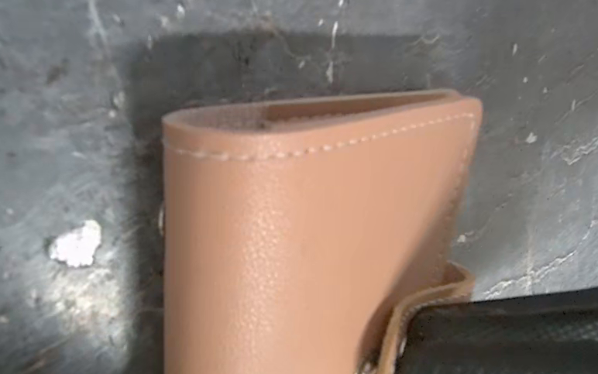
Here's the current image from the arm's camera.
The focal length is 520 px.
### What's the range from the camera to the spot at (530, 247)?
Roughly 19.2 cm.

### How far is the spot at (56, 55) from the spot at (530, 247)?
Roughly 17.1 cm.

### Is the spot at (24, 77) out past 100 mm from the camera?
No.

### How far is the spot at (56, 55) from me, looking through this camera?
Roughly 7.0 cm.

